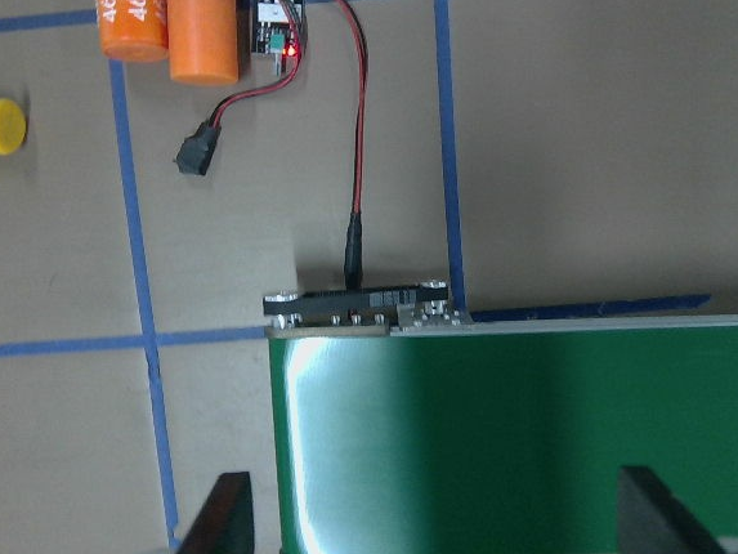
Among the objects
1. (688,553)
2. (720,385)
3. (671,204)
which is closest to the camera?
(688,553)

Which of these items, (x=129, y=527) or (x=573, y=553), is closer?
(x=573, y=553)

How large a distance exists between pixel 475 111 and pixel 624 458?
10.08 inches

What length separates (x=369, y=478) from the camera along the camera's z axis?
39.0cm

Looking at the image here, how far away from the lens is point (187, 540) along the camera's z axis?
0.12m

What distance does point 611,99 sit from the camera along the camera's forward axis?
423 mm

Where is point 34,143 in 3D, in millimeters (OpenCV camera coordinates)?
(-248, -99, 447)

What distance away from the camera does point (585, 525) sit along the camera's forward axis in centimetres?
38.8

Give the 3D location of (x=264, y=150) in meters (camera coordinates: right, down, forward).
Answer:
(-0.076, -0.093, 0.439)

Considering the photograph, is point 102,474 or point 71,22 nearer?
point 71,22

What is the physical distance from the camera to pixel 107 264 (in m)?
0.46

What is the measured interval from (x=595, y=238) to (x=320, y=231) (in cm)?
20.3

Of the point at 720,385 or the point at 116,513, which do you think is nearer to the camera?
the point at 720,385

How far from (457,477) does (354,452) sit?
0.225 ft

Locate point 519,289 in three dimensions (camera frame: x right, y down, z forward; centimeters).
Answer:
(11.2, 0.9, 44.2)

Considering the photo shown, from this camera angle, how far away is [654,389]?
377 mm

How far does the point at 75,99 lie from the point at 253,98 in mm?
132

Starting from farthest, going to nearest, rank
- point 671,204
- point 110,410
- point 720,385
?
1. point 110,410
2. point 671,204
3. point 720,385

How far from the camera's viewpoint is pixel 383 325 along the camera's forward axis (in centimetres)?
37.9

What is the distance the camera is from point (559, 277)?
44.0cm

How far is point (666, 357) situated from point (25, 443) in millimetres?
476

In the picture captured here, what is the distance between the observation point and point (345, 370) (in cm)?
38.2

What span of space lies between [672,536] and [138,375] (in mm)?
423
